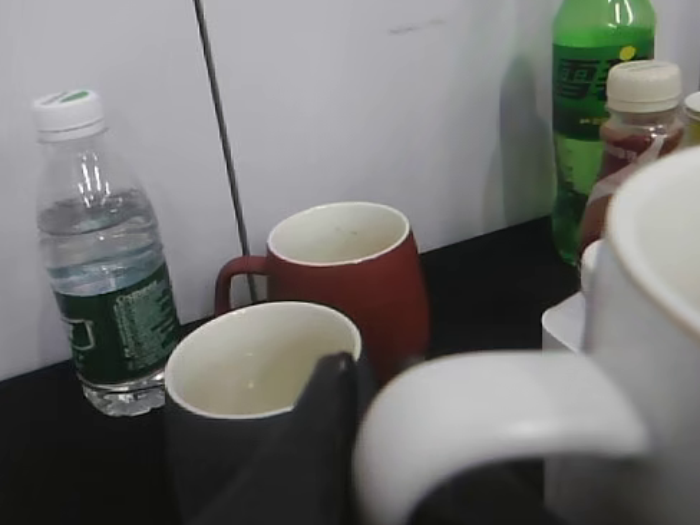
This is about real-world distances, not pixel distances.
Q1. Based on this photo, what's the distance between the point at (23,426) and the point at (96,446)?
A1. About 5.0 centimeters

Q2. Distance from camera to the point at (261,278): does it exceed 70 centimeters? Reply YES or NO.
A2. NO

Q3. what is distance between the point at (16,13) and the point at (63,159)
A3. About 8.9 centimeters

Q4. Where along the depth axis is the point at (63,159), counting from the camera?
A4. About 34.0 centimeters

